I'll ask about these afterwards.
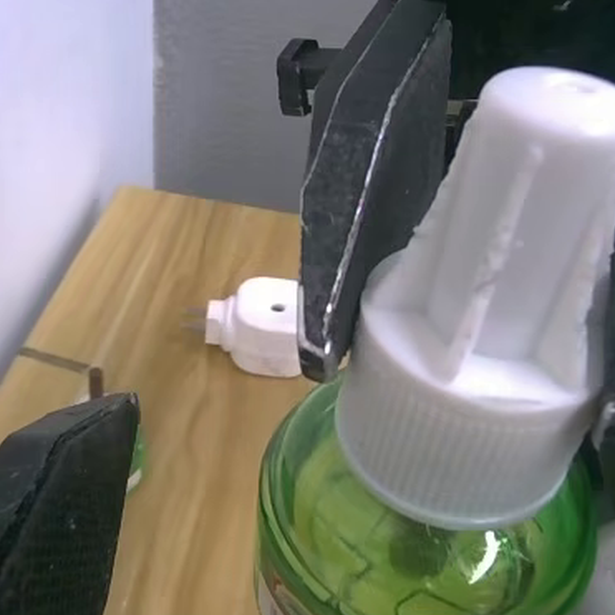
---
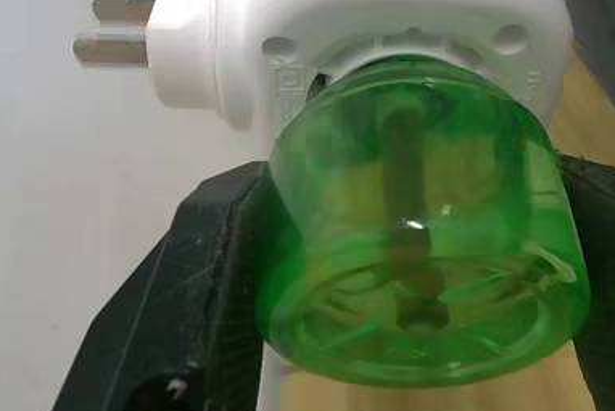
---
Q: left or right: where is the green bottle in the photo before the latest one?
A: right
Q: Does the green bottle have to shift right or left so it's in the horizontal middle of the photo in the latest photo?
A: left
